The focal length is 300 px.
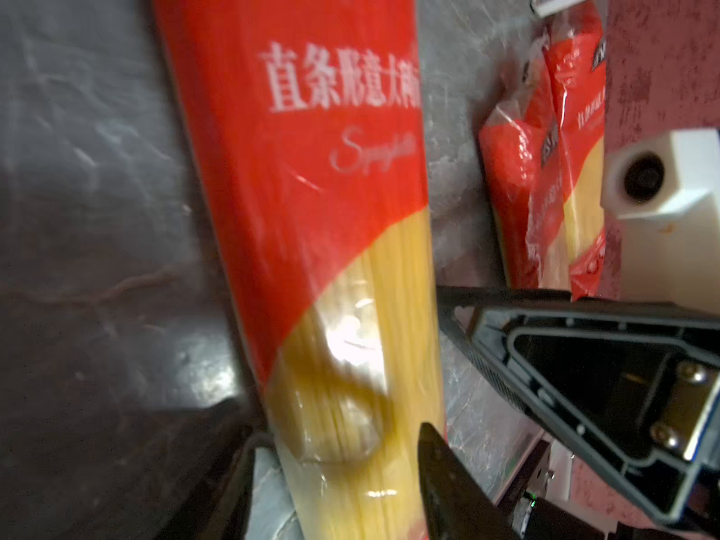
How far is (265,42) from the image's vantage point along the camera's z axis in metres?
0.059

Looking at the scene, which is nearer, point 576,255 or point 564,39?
point 564,39

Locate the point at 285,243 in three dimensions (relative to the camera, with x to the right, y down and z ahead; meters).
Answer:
(-0.017, -0.006, 0.068)

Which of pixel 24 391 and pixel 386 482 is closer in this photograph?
pixel 24 391

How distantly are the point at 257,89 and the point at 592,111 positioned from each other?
0.316 meters

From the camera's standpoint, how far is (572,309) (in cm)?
11.5

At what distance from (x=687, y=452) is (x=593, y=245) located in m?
0.311

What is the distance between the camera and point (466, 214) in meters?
0.190

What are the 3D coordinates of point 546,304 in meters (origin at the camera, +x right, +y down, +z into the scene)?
(0.069, 0.012, 0.120)

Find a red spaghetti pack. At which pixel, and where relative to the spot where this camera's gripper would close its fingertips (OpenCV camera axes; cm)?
(328, 187), offset (0.1, -6.8, -2.4)

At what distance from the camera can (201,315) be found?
81mm

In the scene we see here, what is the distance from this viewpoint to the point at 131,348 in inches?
2.74

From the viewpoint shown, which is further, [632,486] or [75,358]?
[632,486]

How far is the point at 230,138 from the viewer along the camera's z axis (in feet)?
0.202

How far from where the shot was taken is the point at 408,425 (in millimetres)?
97

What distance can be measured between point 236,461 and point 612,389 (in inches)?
5.35

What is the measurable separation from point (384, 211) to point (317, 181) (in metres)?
0.021

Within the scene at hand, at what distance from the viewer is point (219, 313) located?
0.278 ft
